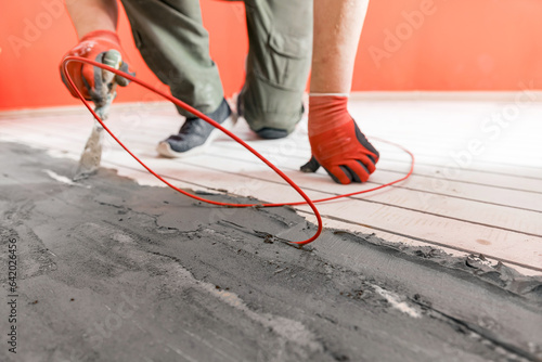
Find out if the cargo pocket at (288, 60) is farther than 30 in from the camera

Yes.

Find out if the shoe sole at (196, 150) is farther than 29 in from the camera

Yes.

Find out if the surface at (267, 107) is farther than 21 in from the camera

Yes.

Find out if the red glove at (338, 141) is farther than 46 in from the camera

No.

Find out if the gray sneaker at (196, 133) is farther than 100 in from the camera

No.

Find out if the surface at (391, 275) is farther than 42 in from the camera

No.

